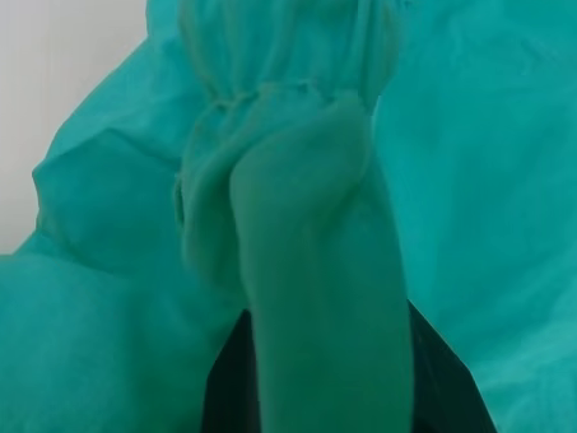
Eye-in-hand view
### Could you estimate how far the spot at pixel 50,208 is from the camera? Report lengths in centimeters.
10.1 centimeters.

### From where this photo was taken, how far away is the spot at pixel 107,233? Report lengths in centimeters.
10.1 centimeters.

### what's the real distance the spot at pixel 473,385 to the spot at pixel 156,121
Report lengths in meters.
0.077 meters.

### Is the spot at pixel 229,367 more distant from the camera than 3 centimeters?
Yes.

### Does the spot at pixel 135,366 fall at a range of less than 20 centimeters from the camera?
Yes.

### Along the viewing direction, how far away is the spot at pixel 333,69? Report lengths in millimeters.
83 millimeters.

